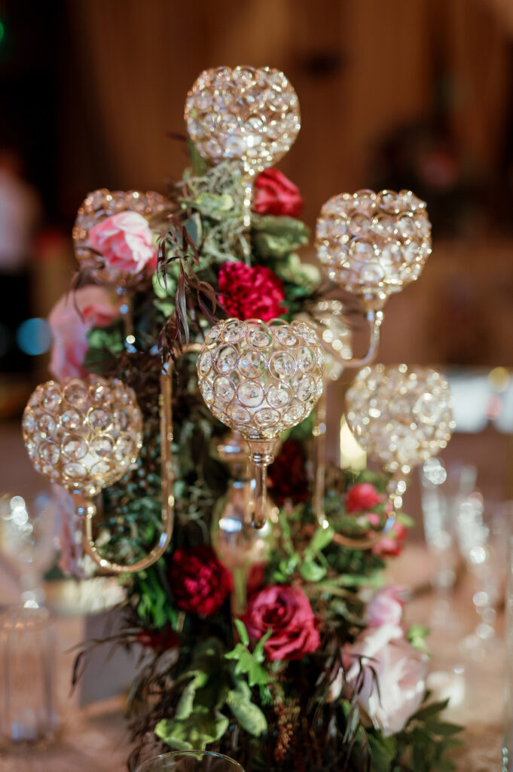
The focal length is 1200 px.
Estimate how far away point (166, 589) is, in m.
1.087
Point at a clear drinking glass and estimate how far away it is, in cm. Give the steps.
Location: (483, 564)
Opposite edges: (482, 497), (482, 657)
Span in the image = 657 - 497 = 160 px
Physical span ≈ 18.1 cm
Depth = focal length · physical span / span in the image = 1200 · 18.1 / 160 = 135.8 cm
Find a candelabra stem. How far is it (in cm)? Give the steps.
Location: (247, 213)
Opposite edges: (246, 261), (248, 168)
Span in the image = √((248 - 246)² + (261 - 168)²) = 93 px
Physical span ≈ 8.3 cm
Depth = focal length · physical span / span in the image = 1200 · 8.3 / 93 = 107.1 cm
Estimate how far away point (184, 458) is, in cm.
109.4
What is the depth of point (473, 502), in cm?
134.7
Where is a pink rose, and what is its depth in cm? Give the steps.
Location: (389, 675)
Opposite edges: (377, 627), (395, 733)
Span in the image = √((395 - 377)² + (733 - 627)²) = 108 px
Physical span ≈ 9.5 cm
Depth = focal length · physical span / span in the image = 1200 · 9.5 / 108 = 105.6 cm
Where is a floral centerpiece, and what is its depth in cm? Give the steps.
Location: (253, 592)
Opposite edges: (147, 194), (313, 768)
Span in the image = √((313 - 147)² + (768 - 194)²) = 598 px
Physical span ≈ 53.2 cm
Depth = focal length · physical span / span in the image = 1200 · 53.2 / 598 = 106.8 cm
